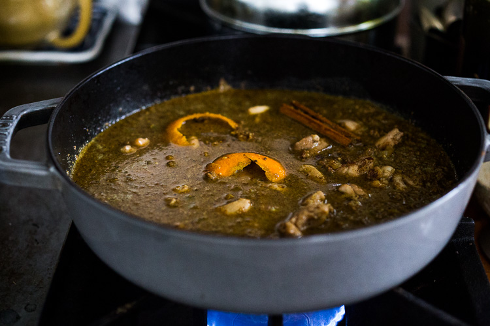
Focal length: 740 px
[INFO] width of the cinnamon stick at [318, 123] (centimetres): 1.3
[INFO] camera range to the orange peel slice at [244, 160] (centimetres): 52.5
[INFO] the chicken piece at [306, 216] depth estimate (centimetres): 46.9
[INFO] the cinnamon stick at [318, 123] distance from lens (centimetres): 58.2
